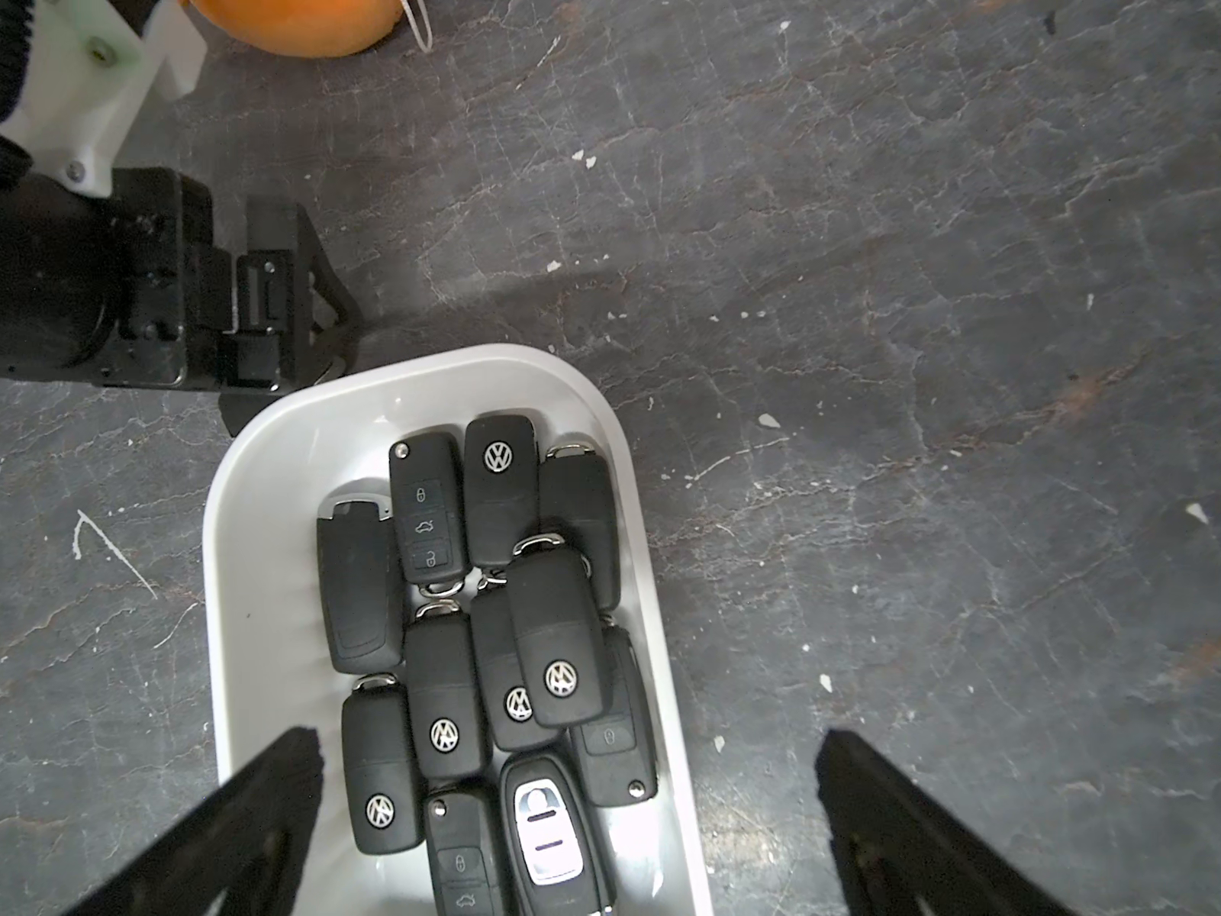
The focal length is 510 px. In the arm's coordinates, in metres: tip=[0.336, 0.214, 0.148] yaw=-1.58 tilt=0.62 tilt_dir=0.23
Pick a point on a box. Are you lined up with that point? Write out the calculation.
Box: pixel (253, 507)
Where the gripper would land if it went straight down: (630, 627)
Gap right in the picture ≈ -0.150 m
Gap up in the picture ≈ 0.046 m
Picture right, in the arm's axes = (cos(yaw), sin(yaw)) = (cos(-1.58), sin(-1.58)) = (-0.009, -1.000)
Picture up, in the arm's axes = (-sin(yaw), cos(yaw)) = (1.000, -0.009)
Move = gap right × picture right + gap up × picture up = -0.150 × (-0.009, -1.000) + 0.046 × (1.000, -0.009) = (0.047, 0.150) m
Goal = tip + move = (0.336, 0.214) + (0.047, 0.150) = (0.383, 0.364) m
Length of the move = √(0.047² + 0.150²) = 0.157 m
Lined up (within 0.02 m)? 0.157 ≥ 0.02, so no
